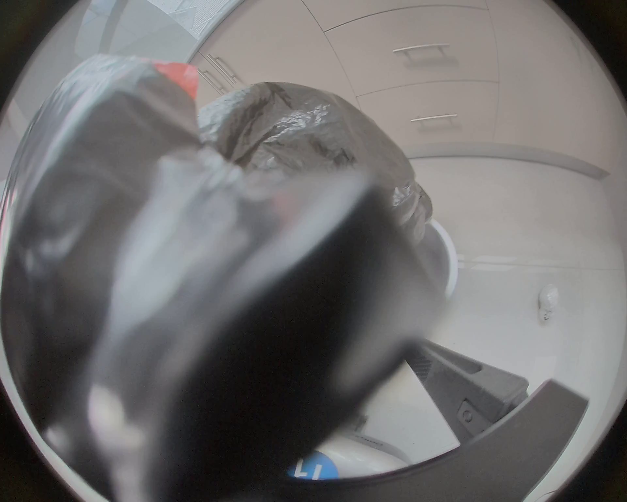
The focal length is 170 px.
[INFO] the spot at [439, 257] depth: 26.2 cm.
